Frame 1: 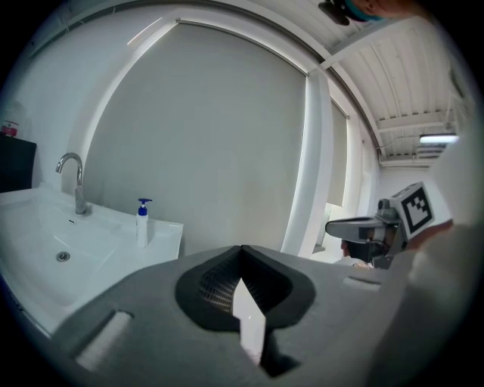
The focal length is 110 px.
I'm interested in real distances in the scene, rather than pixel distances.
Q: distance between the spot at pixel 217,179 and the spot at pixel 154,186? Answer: 35.7 cm.
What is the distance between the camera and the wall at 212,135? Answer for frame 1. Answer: 62.0 cm.
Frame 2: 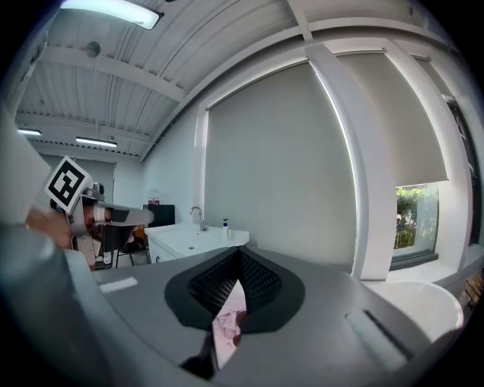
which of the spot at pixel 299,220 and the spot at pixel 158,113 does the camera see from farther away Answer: The spot at pixel 158,113.
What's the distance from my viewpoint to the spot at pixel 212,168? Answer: 137.5 cm.
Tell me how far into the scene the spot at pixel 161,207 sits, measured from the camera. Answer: 144.8 cm.
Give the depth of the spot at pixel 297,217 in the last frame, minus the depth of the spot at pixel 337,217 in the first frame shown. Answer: -48.5 cm.
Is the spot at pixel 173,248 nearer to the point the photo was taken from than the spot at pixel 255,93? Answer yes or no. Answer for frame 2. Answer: Yes.
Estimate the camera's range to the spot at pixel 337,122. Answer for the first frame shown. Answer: 112.2 cm.
